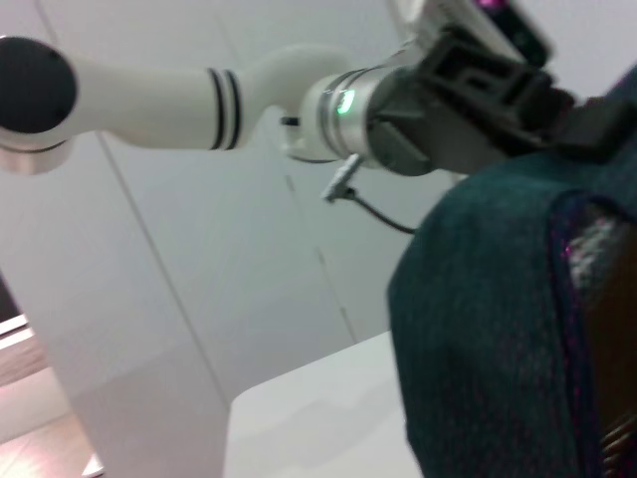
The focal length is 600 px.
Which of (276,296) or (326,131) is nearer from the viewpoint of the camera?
(326,131)

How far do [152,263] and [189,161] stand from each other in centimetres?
25.9

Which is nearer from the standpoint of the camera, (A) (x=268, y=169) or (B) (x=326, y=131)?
(B) (x=326, y=131)

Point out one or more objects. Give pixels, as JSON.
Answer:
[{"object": "bag", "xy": [478, 300]}]

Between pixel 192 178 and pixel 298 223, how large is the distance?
10.65 inches

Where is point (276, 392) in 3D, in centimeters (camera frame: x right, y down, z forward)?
(-5.3, 16.4, 65.8)

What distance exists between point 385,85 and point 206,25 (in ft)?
3.642

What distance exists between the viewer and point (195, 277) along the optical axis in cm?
146.1

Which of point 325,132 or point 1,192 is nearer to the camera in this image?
point 325,132

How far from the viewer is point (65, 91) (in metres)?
0.370

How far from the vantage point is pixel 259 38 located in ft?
4.491

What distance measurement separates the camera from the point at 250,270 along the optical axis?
147.1 centimetres

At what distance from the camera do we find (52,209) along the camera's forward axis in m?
1.398

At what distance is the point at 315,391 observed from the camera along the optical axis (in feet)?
2.046

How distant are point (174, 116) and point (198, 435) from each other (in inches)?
49.72

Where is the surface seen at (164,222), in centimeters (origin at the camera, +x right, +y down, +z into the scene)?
(-38.1, -4.7, 143.4)

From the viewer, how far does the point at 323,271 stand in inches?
58.50

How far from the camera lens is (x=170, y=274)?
145.4 centimetres
